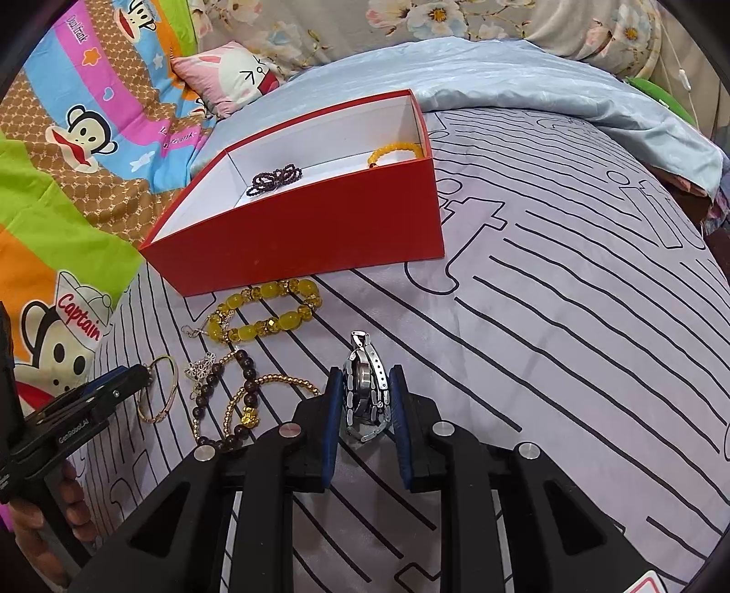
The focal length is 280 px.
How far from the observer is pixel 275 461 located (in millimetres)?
64

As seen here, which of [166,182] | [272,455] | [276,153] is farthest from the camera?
[166,182]

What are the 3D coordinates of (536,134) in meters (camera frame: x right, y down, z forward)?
(0.192, -0.195, 0.233)

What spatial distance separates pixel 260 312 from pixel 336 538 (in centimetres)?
14.7

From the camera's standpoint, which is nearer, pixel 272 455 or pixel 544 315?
pixel 272 455

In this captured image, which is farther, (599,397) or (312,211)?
(312,211)

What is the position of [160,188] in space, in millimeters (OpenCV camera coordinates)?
(-409, -236, 413)

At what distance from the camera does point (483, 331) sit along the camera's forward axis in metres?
0.13

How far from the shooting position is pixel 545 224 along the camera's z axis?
0.519 feet

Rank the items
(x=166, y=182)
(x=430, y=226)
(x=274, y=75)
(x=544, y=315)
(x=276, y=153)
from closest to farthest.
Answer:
1. (x=544, y=315)
2. (x=430, y=226)
3. (x=276, y=153)
4. (x=166, y=182)
5. (x=274, y=75)

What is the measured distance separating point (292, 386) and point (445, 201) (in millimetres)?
166

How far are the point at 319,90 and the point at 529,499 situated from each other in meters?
0.71

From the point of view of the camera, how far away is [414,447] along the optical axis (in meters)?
0.07

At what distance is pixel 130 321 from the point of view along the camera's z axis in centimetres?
23.4

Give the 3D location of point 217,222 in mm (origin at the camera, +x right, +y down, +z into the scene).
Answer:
(-90, -51, 149)

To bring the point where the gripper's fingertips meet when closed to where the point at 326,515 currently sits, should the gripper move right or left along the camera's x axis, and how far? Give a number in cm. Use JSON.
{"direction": "left", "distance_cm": 1.9}

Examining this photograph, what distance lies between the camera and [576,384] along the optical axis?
0.10m

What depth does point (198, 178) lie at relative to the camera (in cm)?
24.1

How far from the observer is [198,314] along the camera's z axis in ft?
0.67

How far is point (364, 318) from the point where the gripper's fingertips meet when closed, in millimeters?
42

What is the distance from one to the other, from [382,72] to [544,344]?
67.4 centimetres

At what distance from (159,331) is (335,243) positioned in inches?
7.34

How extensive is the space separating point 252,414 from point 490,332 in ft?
0.43

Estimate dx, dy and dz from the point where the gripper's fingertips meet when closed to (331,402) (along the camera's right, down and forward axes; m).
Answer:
(-0.013, -0.003, -0.035)

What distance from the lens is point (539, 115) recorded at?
26.6cm

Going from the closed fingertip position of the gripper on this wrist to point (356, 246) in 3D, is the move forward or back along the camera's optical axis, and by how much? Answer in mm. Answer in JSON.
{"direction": "forward", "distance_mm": 35}

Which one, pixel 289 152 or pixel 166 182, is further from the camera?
pixel 166 182
